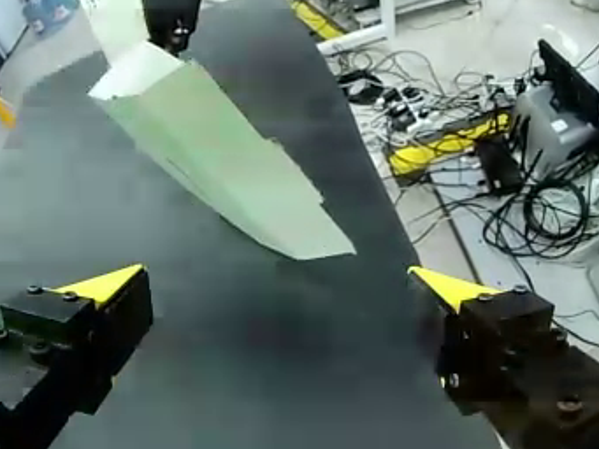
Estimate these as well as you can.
Give the depth of the spot at pixel column 62, row 223 relative to the camera.
464 millimetres.
How much distance separates the camera from the spot at pixel column 329, row 162?
431 millimetres.
From the spot at pixel column 329, row 162, how far is the spot at pixel column 331, row 41?
1474 millimetres.
camera to the spot at pixel column 303, row 2 distance pls
1901 millimetres.
From this vantage point, how far off is the spot at pixel column 194, row 309?
375 millimetres.
i need the depth for the spot at pixel column 387, row 386
306 millimetres.
Check whether the spot at pixel column 4, row 14 lies at a greater depth than the spot at pixel column 331, row 41. (Y/N)
Y.
